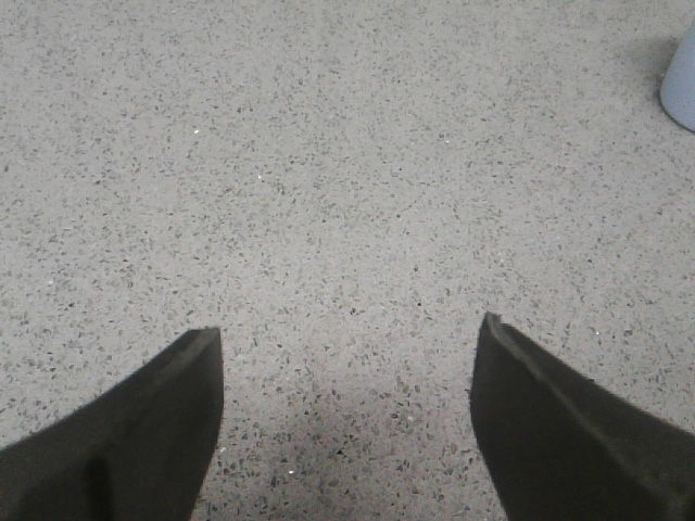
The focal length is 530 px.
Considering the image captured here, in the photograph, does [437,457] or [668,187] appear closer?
[437,457]

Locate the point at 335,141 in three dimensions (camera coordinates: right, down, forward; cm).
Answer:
(-0.8, -5.6, 31.3)

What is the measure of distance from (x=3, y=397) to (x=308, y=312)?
0.134m

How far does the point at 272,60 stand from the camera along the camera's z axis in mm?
343

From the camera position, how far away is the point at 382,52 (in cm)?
35.5

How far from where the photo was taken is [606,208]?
0.305 metres

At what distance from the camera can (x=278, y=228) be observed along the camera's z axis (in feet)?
0.918

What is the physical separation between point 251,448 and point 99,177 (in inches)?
6.46

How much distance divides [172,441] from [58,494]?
0.091 ft

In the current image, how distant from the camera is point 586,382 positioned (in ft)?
0.285

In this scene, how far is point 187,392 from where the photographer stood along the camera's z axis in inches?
3.78

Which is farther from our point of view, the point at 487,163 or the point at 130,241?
the point at 487,163

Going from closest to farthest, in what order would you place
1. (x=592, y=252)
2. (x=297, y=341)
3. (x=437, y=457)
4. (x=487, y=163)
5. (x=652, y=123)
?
(x=437, y=457)
(x=297, y=341)
(x=592, y=252)
(x=487, y=163)
(x=652, y=123)

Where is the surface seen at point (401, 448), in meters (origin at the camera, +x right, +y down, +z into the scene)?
(0.023, 0.091, 0.230)

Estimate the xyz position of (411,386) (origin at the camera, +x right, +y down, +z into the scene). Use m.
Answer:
(0.029, 0.069, 0.244)

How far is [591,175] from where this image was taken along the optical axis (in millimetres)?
317

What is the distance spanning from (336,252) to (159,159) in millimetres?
113

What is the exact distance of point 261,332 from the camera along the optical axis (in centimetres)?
25.0

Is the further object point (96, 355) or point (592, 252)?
point (592, 252)

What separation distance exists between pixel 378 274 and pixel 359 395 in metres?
0.062

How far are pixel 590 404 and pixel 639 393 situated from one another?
0.671 feet

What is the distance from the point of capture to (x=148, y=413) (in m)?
0.082

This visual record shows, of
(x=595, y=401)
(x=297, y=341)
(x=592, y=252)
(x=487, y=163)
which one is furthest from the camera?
(x=487, y=163)
